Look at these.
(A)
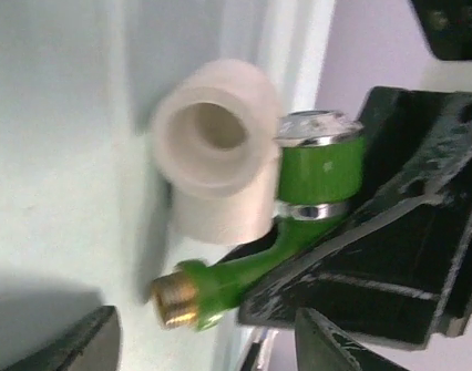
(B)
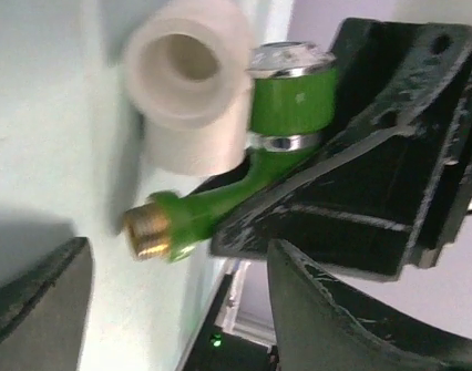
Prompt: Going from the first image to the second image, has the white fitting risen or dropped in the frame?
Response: risen

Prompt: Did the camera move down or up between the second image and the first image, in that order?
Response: up

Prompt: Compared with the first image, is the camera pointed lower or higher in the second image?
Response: lower

